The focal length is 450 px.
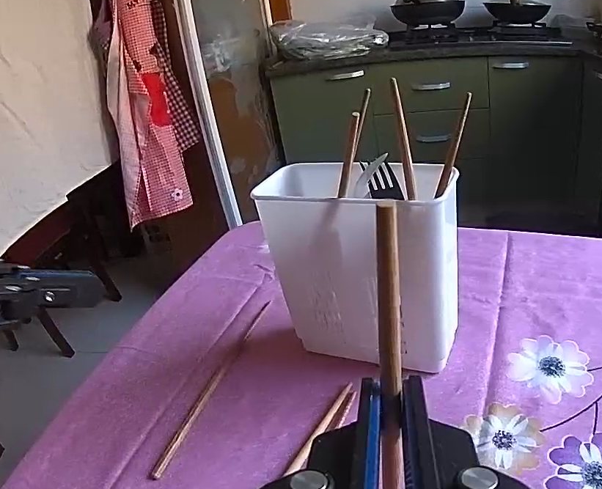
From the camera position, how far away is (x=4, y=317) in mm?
175

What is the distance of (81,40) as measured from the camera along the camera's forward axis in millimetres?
1151

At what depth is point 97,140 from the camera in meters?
1.266

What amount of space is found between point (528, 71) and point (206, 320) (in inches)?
63.86

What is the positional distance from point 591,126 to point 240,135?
1.328 m

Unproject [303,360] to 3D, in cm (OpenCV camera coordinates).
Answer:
(0.1, 10.3, 39.6)

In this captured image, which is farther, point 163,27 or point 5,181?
point 163,27

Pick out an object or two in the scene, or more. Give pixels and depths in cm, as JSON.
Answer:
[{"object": "fork", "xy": [384, 180], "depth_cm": 33.5}, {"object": "single chopstick", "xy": [206, 396], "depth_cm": 38.1}, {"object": "white plastic utensil holder", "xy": [358, 265], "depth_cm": 31.5}]

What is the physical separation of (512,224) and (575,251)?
1470 millimetres

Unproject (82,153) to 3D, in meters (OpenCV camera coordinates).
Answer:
(-0.652, -0.274, 1.208)

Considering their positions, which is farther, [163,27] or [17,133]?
[163,27]

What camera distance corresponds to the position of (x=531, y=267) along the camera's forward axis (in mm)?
433

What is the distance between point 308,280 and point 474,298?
0.176 m

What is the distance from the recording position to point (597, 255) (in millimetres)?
425

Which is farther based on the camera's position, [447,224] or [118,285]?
[118,285]

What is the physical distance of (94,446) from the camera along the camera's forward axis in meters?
0.354

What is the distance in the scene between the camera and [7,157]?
0.915m

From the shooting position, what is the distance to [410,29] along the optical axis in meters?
1.839
